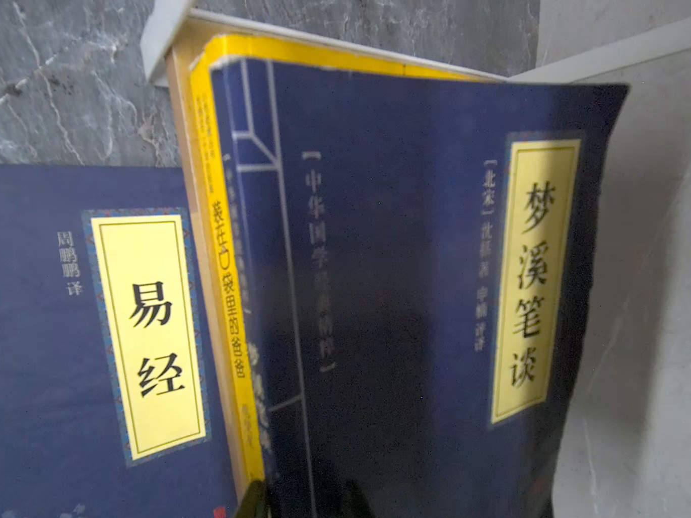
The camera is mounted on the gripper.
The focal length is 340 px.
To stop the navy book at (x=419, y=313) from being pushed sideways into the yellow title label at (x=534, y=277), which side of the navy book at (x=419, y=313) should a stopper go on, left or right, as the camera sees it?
right
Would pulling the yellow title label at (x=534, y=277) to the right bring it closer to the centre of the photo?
no
